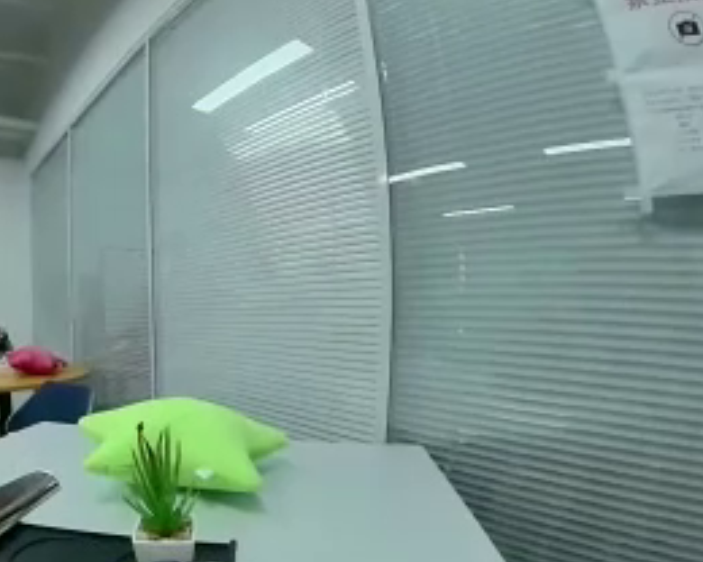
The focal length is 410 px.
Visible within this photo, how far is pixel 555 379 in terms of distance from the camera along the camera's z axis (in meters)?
0.784

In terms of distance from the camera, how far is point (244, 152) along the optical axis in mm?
1270

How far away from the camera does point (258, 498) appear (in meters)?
0.558

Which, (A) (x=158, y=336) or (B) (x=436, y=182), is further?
(A) (x=158, y=336)

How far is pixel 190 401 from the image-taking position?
2.040 ft

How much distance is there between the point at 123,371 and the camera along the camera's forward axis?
167.3 centimetres

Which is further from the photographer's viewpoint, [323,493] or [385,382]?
[385,382]

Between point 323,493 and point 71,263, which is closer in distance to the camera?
point 323,493

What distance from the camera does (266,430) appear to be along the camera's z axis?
68.5 centimetres

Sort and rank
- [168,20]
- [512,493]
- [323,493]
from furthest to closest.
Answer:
1. [168,20]
2. [512,493]
3. [323,493]

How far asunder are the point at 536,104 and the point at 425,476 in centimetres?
72.4

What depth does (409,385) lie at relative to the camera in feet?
3.105

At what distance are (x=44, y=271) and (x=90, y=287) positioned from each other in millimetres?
948

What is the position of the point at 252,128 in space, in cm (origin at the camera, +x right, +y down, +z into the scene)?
(-27.8, -47.9, 125.3)

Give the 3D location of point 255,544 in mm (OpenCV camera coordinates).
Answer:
(-98, 320, 428)

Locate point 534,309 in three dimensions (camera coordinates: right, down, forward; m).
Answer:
(0.349, 0.045, 0.820)

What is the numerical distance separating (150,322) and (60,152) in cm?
165.9

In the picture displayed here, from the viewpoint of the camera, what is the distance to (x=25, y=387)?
1.317 meters

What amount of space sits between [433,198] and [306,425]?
64.9cm

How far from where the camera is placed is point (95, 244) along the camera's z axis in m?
1.883

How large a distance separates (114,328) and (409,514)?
5.532 feet

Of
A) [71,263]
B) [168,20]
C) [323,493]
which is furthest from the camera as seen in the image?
[71,263]

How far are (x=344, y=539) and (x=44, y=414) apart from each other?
3.653ft
